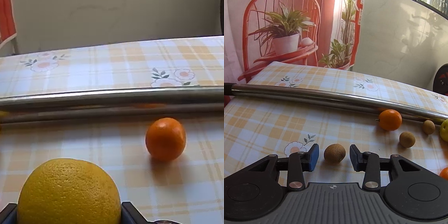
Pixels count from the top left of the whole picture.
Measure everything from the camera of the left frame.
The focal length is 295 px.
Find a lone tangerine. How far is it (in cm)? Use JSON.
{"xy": [164, 138], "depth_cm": 23.5}
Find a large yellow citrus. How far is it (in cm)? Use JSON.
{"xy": [69, 219], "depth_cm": 10.9}
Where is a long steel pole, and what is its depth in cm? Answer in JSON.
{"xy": [122, 97], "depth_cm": 28.2}
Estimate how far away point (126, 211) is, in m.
0.12
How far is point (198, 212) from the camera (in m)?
0.21
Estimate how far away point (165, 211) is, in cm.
21.4
